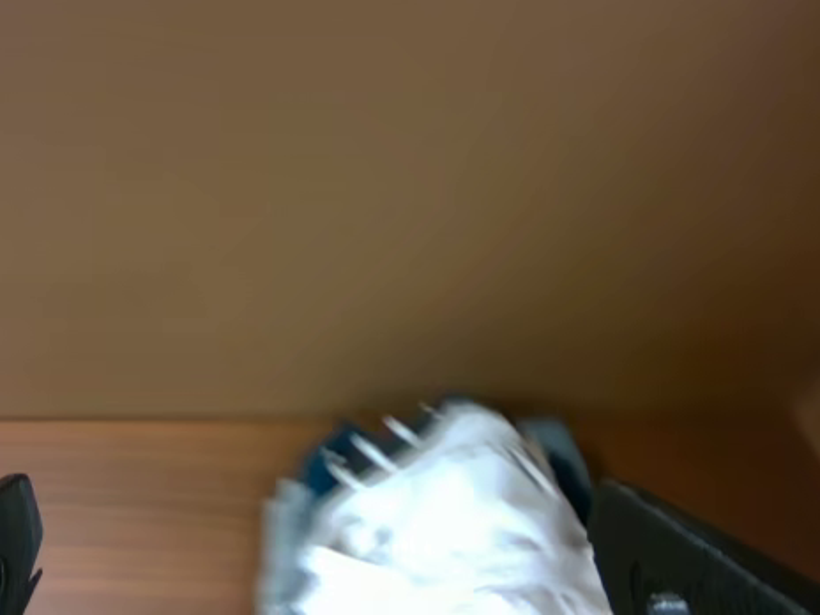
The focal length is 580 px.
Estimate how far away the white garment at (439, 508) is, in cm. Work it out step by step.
Real span: about 17.7 cm
Opposite edges: (317, 508), (571, 508)
Span in pixels = 571 - 317 = 254 px
Distance = focal length * real span / span in pixels = 580 * 17.7 / 254 = 40.4 cm
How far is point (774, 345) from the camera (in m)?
0.497
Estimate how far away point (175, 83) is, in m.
0.326
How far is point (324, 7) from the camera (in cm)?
29.2
